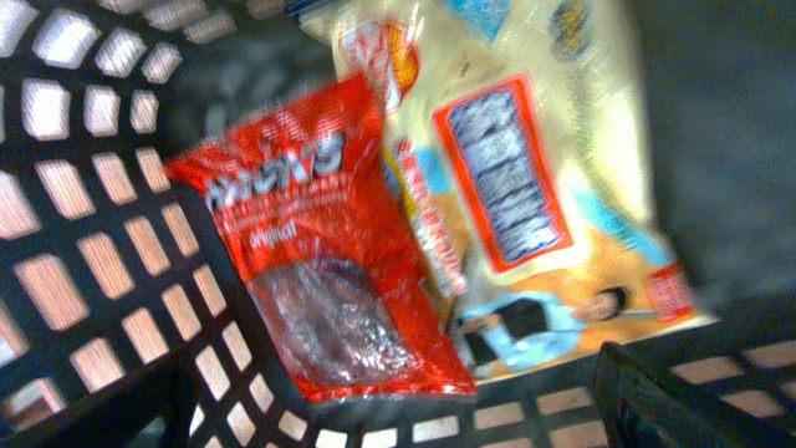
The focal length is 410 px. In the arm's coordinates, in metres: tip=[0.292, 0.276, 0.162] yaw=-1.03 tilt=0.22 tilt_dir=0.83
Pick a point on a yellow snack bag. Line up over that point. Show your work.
Yellow snack bag: at (510, 88)
Where the gripper would land: (410, 246)
Error right in the picture ~ 0.040 m
Error up in the picture ~ 0.070 m
Picture right, in the arm's axes = (cos(yaw), sin(yaw)) = (cos(-1.03), sin(-1.03)) = (0.515, -0.857)
Picture up, in the arm's axes = (-sin(yaw), cos(yaw)) = (0.857, 0.515)
Move = error right * picture right + error up * picture up = 0.040 * (0.515, -0.857) + 0.070 * (0.857, 0.515) = (0.081, 0.002) m
Target = tip + move = (0.292, 0.276) + (0.081, 0.002) = (0.373, 0.278) m
Distance to move = sqrt(0.081**2 + 0.002**2) = 0.081 m
Lined up before the move (within 0.02 m)? 0.081 >= 0.02, so no
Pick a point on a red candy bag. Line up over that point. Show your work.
Red candy bag: at (289, 179)
Where the gripper would land: (410, 246)
Error right in the picture ~ -0.056 m
Error up in the picture ~ 0.030 m
Picture right, in the arm's axes = (cos(yaw), sin(yaw)) = (cos(-1.03), sin(-1.03)) = (0.515, -0.857)
Picture up, in the arm's axes = (-sin(yaw), cos(yaw)) = (0.857, 0.515)
Move = error right * picture right + error up * picture up = -0.056 * (0.515, -0.857) + 0.030 * (0.857, 0.515) = (-0.003, 0.063) m
Target = tip + move = (0.292, 0.276) + (-0.003, 0.063) = (0.289, 0.339) m
Distance to move = sqrt((-0.003)**2 + 0.063**2) = 0.063 m
Lined up before the move (within 0.02 m)? 0.063 >= 0.02, so no
